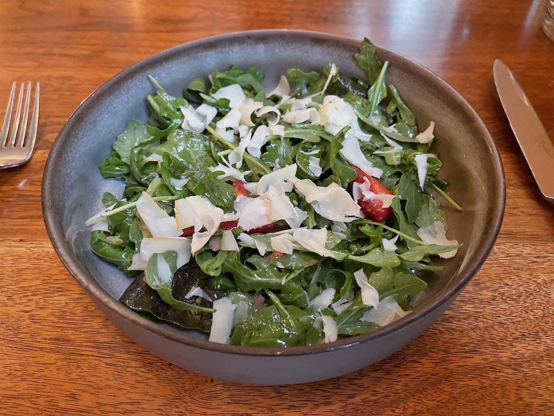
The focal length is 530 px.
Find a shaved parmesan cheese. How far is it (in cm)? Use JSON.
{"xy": [165, 246], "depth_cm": 24.6}
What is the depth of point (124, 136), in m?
0.312
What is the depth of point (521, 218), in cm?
29.1
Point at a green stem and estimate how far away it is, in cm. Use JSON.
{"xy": [134, 205], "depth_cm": 27.1}
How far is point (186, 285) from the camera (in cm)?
25.5
